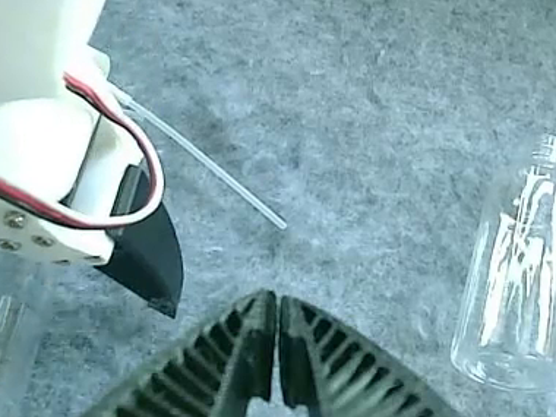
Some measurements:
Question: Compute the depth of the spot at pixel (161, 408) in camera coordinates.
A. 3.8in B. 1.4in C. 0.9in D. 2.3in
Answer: A

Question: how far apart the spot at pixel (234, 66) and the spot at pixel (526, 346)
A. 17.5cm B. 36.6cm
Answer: A

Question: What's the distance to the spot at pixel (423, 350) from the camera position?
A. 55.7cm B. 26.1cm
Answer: B

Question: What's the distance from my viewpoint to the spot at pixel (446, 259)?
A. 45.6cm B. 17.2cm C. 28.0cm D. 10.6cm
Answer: C

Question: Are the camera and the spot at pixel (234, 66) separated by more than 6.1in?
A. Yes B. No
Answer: A

